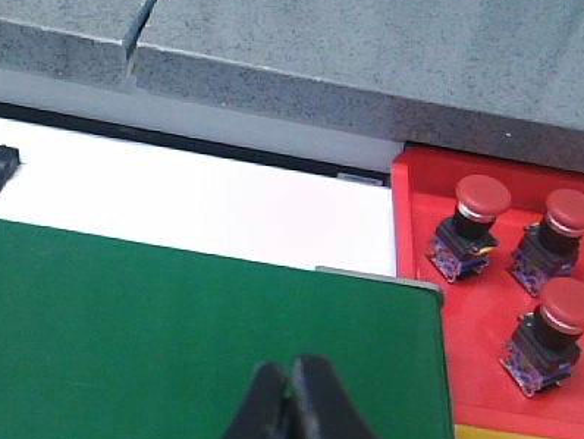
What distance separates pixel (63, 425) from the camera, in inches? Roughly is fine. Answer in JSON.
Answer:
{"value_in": 13}
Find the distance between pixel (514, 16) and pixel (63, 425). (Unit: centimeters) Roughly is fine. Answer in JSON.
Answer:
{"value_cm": 53}
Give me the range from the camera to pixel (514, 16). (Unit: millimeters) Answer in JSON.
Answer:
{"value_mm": 661}
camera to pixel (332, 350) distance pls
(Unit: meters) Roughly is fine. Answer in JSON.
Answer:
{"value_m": 0.39}
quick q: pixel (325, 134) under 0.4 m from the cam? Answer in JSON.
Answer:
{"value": false}
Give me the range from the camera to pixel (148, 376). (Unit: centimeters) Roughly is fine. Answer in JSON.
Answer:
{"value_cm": 36}
